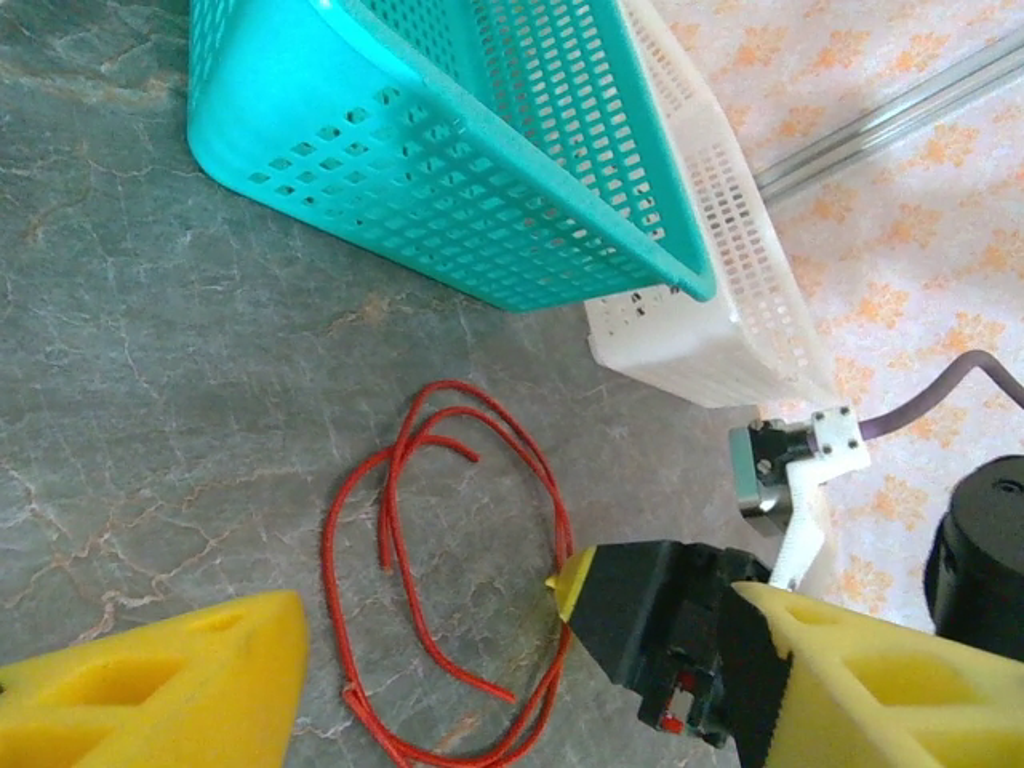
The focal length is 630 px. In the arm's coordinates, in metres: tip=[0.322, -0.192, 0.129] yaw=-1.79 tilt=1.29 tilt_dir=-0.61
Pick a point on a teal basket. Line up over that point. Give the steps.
Teal basket: pixel (474, 140)
Where the gripper would land: (139, 708)
Error right in the picture ≈ -0.003 m
Error up in the picture ≈ 0.130 m
Picture right, in the arm's axes = (cos(yaw), sin(yaw)) = (cos(-1.79), sin(-1.79)) = (-0.217, -0.976)
Picture up, in the arm's axes = (-sin(yaw), cos(yaw)) = (0.976, -0.217)
Move = error right × picture right + error up × picture up = -0.003 × (-0.217, -0.976) + 0.130 × (0.976, -0.217) = (0.128, -0.025) m
Target = tip + move = (0.322, -0.192) + (0.128, -0.025) = (0.450, -0.217) m
Distance to move = √(0.128² + (-0.025)²) = 0.130 m
Lined up before moving (within 0.02 m)? 0.130 ≥ 0.02, so no
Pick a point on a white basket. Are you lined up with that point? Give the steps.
White basket: pixel (744, 348)
Where the gripper would land: (139, 708)
Error right in the picture ≈ 0.211 m
Error up in the picture ≈ 0.193 m
Picture right, in the arm's axes = (cos(yaw), sin(yaw)) = (cos(-1.79), sin(-1.79)) = (-0.217, -0.976)
Picture up, in the arm's axes = (-sin(yaw), cos(yaw)) = (0.976, -0.217)
Move = error right × picture right + error up × picture up = 0.211 × (-0.217, -0.976) + 0.193 × (0.976, -0.217) = (0.143, -0.248) m
Target = tip + move = (0.322, -0.192) + (0.143, -0.248) = (0.465, -0.440) m
Distance to move = √(0.143² + (-0.248)²) = 0.286 m
Lined up (within 0.02 m)? 0.286 ≥ 0.02, so no
